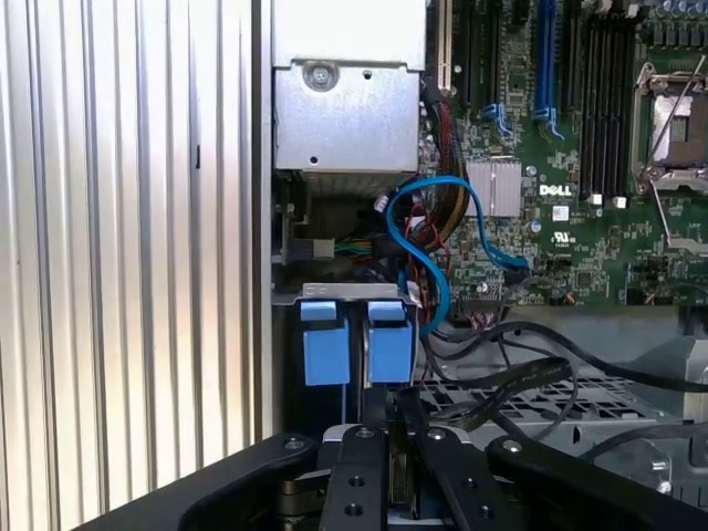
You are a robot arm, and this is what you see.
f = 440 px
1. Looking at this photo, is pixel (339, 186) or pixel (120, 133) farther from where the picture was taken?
Pixel (120, 133) is more distant.
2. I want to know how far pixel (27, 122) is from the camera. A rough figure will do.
The depth is 33 centimeters.
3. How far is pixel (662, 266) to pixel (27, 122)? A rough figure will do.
Around 51 centimeters, point to point.
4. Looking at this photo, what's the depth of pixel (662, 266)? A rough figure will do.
That's 35 centimeters.
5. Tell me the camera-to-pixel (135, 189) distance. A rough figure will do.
Roughly 34 centimeters from the viewpoint.
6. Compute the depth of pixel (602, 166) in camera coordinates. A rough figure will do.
Around 34 centimeters.
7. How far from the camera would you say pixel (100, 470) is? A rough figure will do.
I'd estimate 35 centimeters.
